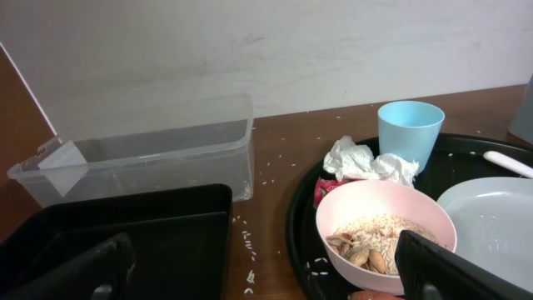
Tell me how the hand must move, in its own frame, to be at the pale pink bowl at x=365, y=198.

109 millimeters to the right; 108 millimeters down; 176 millimeters forward

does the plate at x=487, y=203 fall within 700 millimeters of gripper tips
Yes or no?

Yes

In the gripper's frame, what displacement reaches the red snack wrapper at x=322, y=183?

73 millimeters to the right; 127 millimeters down; 235 millimeters forward

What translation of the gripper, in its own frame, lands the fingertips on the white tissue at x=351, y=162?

117 millimeters to the right; 110 millimeters down; 263 millimeters forward

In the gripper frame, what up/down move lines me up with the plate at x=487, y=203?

117 millimeters down

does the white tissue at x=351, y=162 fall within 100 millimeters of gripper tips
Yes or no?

No

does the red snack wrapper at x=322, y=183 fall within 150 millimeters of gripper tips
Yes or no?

No

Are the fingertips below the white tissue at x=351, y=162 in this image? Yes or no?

Yes

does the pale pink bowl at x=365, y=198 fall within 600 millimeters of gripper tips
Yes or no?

Yes

